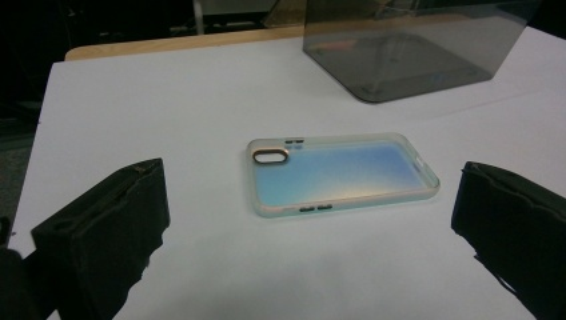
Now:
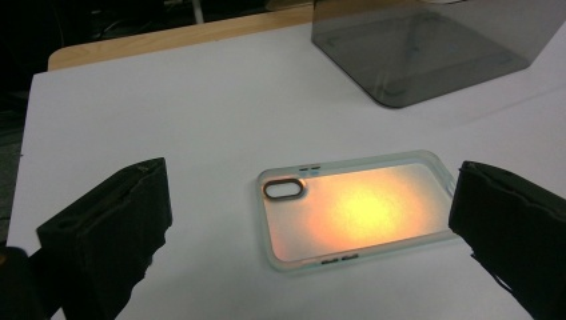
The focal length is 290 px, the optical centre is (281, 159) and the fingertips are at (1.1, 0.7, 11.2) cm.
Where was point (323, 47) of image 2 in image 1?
[313, 55]
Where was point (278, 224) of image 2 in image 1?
[264, 181]
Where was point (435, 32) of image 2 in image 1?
[411, 48]
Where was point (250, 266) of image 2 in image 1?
[238, 214]
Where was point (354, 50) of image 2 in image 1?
[340, 58]
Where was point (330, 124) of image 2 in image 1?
[315, 112]
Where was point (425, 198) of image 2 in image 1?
[394, 167]
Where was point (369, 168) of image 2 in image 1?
[346, 145]
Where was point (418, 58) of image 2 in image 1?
[395, 66]
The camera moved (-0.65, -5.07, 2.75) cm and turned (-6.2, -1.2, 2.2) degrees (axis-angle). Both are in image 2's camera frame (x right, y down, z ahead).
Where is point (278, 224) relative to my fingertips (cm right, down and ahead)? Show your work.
Same point in image 1: (264, 181)
Lens distortion: small
Corrected for the turn = (264, 181) rotated by (6.2, 1.2, -2.2) degrees = (270, 150)
Parallax in y = 150 - 224 = -74 px
Pixels from centre = 150 - 159 = -9 px
Depth = (focal length * move down - pixels from centre * move ahead) / parallax = (290 * (-5.07) - (-9) * 2.75) / (-74) = (-1470.3 - (-24.75)) / (-74) = -1445.55 / (-74) = 19.5 cm
Right of the camera = (x - centre x) * depth / focal length = (278 - 281) * 19.5 / 290 = -0.2 cm
Down from the camera = (y - centre y) * depth / focal length = (224 - 159) * 19.5 / 290 = 4.4 cm
From the fingertips = (right, down, depth) - fingertips = (-0.2, 4.4, 19.5) - (1.1, 0.7, 11.2) = (-1.3, 3.7, 8.3) cm
Is that point where the fingertips would close? no
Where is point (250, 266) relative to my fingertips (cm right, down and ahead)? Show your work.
Same point in image 1: (238, 214)
Lens distortion: small
Corrected for the turn = (238, 214) rotated by (6.2, 1.2, -2.2) degrees = (246, 183)
Parallax in y = 183 - 266 = -83 px
Pixels from centre = 183 - 159 = 24 px
Depth = (focal length * move down - pixels from centre * move ahead) / parallax = (290 * (-5.07) - 24 * 2.75) / (-83) = (-1470.3 - 66) / (-83) = -1536.3 / (-83) = 18.5 cm
Right of the camera = (x - centre x) * depth / focal length = (250 - 281) * 18.5 / 290 = -2.0 cm
Down from the camera = (y - centre y) * depth / focal length = (266 - 159) * 18.5 / 290 = 6.8 cm
From the fingertips = (right, down, depth) - fingertips = (-2.0, 6.8, 18.5) - (1.1, 0.7, 11.2) = (-3.1, 6.1, 7.3) cm
Is that point where the fingertips would close? no
